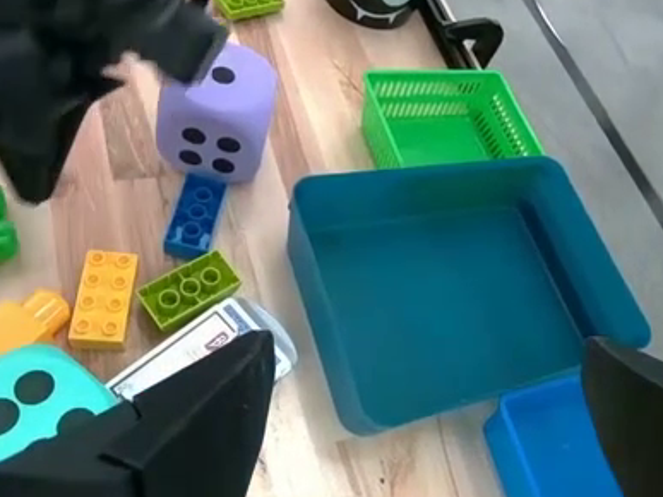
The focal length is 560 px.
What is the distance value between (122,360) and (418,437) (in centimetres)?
21.2

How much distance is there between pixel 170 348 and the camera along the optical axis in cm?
37.1

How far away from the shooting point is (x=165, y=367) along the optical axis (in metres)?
0.364

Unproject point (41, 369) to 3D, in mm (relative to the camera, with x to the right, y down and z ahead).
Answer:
(-143, 60, 287)

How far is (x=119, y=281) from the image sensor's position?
15.08 inches

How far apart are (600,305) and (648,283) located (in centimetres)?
154.1

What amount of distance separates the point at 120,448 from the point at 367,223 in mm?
422

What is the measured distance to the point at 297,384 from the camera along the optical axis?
1.306ft

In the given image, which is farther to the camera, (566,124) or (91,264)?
(566,124)

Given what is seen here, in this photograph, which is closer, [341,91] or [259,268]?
[259,268]

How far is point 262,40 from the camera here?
56.2 centimetres

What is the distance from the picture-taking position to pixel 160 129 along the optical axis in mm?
420

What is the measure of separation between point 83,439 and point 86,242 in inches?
14.82

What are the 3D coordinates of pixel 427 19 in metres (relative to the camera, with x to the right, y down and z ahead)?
(0.112, -0.264, 0.641)

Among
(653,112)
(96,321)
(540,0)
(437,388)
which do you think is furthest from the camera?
(540,0)

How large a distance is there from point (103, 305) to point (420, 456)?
0.240m

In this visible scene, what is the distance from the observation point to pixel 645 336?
418 mm

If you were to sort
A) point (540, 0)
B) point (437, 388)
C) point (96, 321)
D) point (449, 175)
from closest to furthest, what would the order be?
point (96, 321), point (437, 388), point (449, 175), point (540, 0)

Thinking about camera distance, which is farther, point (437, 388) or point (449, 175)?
point (449, 175)

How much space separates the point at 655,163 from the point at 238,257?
215.3 centimetres

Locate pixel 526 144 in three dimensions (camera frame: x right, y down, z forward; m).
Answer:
(0.186, -0.098, 0.516)

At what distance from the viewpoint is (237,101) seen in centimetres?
40.4

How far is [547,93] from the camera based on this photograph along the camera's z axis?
2.117 metres
